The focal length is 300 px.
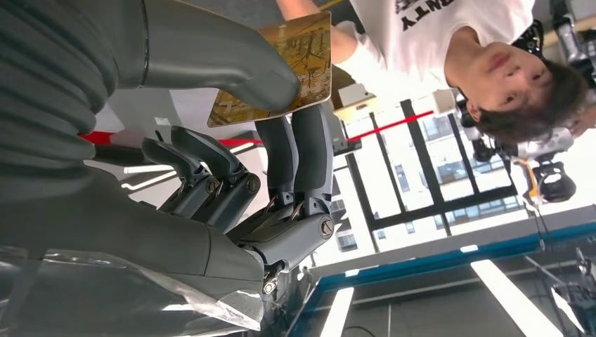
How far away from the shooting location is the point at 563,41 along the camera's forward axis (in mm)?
1654

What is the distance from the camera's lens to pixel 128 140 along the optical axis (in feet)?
3.449

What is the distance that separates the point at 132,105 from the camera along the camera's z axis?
40.22 inches

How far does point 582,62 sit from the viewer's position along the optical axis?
64.11 inches

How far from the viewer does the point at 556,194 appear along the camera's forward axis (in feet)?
5.399

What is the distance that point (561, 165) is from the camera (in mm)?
1649
